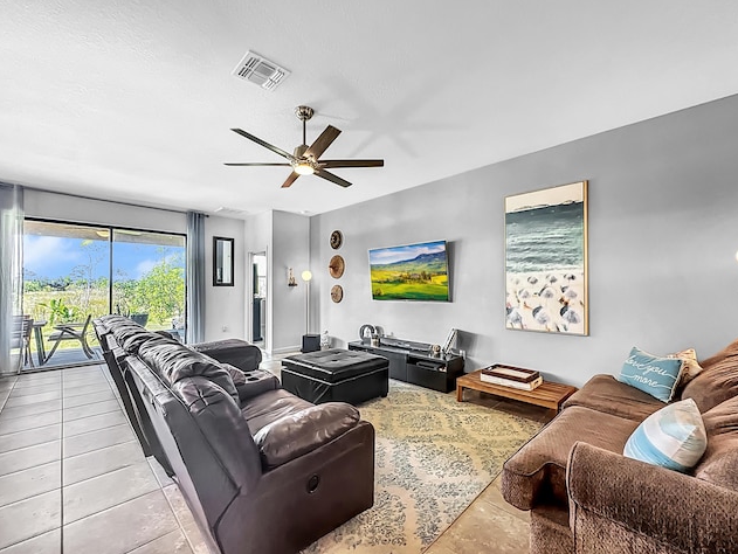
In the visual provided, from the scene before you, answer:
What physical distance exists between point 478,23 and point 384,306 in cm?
417

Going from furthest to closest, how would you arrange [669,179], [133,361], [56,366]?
[56,366], [669,179], [133,361]

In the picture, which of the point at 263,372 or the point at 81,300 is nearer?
the point at 263,372

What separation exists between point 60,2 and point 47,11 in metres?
0.13

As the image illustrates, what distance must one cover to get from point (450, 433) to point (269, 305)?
173 inches

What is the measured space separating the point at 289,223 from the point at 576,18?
5.60m

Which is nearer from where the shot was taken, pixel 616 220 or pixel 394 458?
pixel 394 458

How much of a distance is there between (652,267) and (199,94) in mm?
4142

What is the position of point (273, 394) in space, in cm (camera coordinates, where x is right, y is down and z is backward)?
(-78, 95, -271)

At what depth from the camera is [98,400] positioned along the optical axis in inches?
154

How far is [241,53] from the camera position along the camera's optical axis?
2167 millimetres

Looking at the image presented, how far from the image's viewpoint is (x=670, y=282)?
2.94 metres

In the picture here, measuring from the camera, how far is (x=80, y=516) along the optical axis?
195 cm

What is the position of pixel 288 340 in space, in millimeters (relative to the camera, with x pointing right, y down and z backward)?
(-1598, 1262, -6618)

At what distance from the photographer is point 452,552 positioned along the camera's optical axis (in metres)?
1.69

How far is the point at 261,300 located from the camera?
732cm

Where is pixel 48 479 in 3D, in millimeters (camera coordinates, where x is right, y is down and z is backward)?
(-2212, 1401, -2309)

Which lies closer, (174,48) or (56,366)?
(174,48)

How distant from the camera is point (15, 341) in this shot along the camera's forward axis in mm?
4926

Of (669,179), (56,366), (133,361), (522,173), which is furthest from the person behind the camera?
(56,366)

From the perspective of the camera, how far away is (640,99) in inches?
108

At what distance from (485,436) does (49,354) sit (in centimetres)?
665

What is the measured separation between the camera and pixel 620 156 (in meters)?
3.21
